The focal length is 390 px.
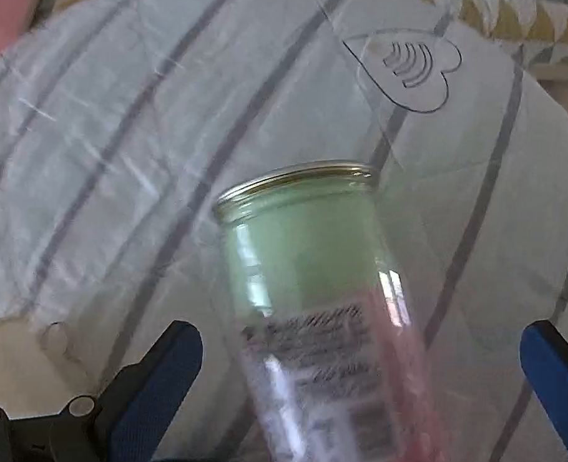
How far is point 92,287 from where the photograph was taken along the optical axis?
172 mm

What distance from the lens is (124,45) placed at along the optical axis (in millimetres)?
199

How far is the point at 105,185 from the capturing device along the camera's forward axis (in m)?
0.182

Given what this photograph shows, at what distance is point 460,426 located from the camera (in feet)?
0.517

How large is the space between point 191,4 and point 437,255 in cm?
20.6

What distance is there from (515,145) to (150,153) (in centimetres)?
20.0

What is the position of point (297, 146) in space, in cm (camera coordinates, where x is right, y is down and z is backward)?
(0.6, -4.1, -18.6)

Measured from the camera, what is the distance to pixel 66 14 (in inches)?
8.18

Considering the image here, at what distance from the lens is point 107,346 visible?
0.167 m

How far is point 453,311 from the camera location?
169 millimetres

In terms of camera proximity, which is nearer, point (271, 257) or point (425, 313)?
point (271, 257)

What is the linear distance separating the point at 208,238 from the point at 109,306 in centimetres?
6.1

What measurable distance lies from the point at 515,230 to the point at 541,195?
0.099 feet

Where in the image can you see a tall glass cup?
[333,352]

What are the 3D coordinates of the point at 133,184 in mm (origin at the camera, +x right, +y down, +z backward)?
(-77, -22, -183)

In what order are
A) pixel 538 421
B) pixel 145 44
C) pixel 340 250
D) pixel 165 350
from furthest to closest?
pixel 145 44, pixel 538 421, pixel 340 250, pixel 165 350

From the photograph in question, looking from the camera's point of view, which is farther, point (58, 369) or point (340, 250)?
point (58, 369)

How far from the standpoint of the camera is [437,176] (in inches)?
7.18
